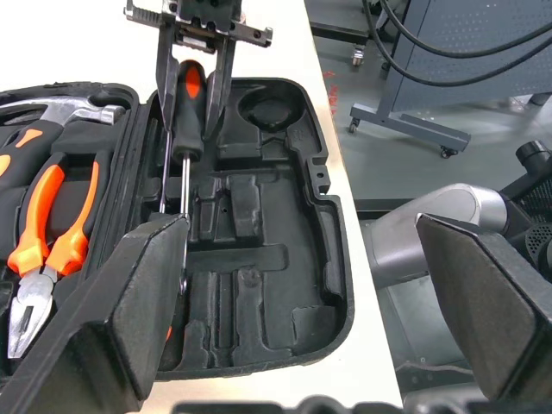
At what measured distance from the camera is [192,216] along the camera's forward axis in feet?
0.776

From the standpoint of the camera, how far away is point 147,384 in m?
0.071

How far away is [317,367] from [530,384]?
0.156 meters

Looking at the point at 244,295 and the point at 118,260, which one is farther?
the point at 244,295

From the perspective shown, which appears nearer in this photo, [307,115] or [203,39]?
[203,39]

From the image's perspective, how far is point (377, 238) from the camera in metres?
0.478

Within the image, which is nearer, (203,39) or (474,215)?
(203,39)

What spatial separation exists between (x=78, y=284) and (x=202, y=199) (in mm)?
91

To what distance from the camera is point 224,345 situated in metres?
0.194

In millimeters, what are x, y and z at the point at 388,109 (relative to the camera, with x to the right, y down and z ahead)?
(420, -367, 1264)

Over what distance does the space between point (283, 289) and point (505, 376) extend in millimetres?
156

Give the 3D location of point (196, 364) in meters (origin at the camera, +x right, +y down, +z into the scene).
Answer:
(-0.043, 0.085, 0.183)

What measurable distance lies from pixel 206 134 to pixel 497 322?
0.225 metres

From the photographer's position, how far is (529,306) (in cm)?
6.0

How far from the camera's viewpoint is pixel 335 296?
0.201m

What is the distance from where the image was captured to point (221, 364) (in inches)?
7.34

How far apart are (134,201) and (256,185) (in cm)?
8.5

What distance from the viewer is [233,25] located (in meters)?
0.221

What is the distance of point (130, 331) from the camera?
65 mm

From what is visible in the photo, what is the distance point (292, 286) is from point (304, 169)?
0.088 meters

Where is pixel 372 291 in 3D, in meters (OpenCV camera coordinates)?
(0.065, 0.057, 0.229)

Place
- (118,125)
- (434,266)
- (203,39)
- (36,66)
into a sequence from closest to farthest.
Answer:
1. (434,266)
2. (203,39)
3. (118,125)
4. (36,66)

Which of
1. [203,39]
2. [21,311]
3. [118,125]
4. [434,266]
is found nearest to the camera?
[434,266]
